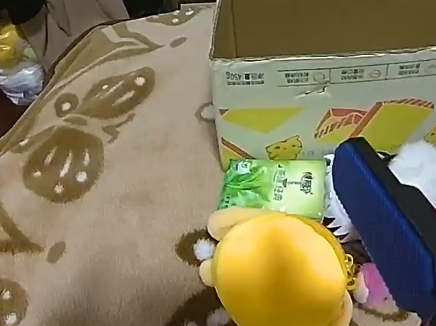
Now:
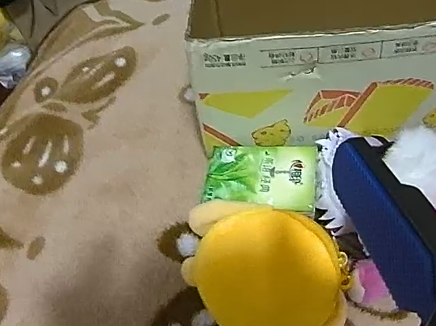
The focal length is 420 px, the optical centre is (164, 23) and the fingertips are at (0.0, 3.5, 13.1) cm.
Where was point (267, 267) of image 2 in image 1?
[277, 267]
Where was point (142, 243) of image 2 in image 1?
[161, 248]
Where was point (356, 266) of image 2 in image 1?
[361, 268]
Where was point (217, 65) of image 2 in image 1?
[238, 83]
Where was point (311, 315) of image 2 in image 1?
[318, 312]
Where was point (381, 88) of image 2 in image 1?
[385, 107]
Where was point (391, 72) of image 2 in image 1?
[395, 93]
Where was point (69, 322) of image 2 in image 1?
[88, 321]
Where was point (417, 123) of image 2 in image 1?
[418, 139]
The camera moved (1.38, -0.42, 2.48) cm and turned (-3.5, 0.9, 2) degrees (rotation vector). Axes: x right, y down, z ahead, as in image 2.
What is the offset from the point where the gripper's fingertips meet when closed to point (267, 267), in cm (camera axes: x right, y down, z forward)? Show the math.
In image 1: (277, 267)
Lens distortion: large, but it mostly cancels out here
Corrected for the turn = (277, 267) rotated by (3.5, -0.9, -2) degrees = (274, 229)
Shift in y = 229 - 267 = -38 px
Pixels from centre = 229 - 23 = 206 px
Depth = (focal length * move down - pixels from centre * move ahead) / shift = (420 * (-0.42) - 206 * 2.48) / (-38) = (-176.4 - 510.88) / (-38) = -687.28 / (-38) = 18.1 cm
Right of the camera ~ 5.2 cm
Down from the camera ~ 12.4 cm
Offset = (right, down, depth) - fingertips = (5.2, 12.4, 18.1) - (0.0, 3.5, 13.1) = (5.2, 8.9, 5.0) cm
If I closed now, would that point be between the fingertips? no
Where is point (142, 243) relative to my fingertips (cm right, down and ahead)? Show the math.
In image 1: (161, 248)
Lens distortion: too large to triangulate
Depth ~ 26.6 cm
Right of the camera ~ -1.5 cm
Down from the camera ~ 15.6 cm
Offset = (right, down, depth) - fingertips = (-1.5, 15.6, 26.6) - (0.0, 3.5, 13.1) = (-1.5, 12.1, 13.5) cm
If I closed now, would that point be between the fingertips? no
